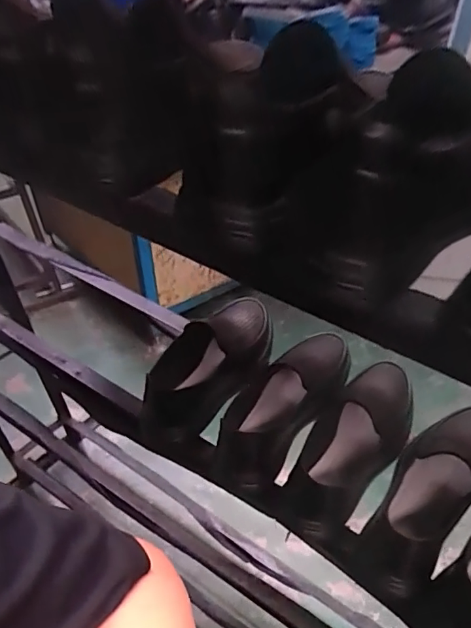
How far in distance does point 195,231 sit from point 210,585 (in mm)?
947

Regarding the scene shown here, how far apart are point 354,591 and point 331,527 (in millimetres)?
747

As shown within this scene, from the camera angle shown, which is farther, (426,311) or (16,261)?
(16,261)

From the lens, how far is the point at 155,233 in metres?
0.422

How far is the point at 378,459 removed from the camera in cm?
52.3

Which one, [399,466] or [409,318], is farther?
[399,466]

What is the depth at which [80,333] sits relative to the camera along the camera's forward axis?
181.7 cm

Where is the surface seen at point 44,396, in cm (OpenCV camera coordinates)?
(-61.3, 28.3, 157.2)

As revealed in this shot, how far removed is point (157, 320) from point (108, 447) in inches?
25.61

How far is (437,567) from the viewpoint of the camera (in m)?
0.443

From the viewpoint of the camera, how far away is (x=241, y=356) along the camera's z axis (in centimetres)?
64.5

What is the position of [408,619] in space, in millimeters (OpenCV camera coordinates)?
(178, 309, 430)

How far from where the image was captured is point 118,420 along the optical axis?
0.649 metres

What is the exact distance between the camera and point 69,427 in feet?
4.390

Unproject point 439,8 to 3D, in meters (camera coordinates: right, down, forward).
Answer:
(0.659, -0.906, 1.923)

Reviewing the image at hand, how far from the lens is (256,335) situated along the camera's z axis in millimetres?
674

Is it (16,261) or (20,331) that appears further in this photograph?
(16,261)

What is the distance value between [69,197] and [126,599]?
0.358 meters

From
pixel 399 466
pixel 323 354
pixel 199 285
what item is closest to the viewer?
pixel 399 466

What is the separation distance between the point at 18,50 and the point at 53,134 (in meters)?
0.057

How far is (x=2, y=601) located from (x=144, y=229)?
1.003 ft

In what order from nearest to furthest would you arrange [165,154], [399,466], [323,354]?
[165,154]
[399,466]
[323,354]

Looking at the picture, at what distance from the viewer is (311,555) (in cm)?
111.9
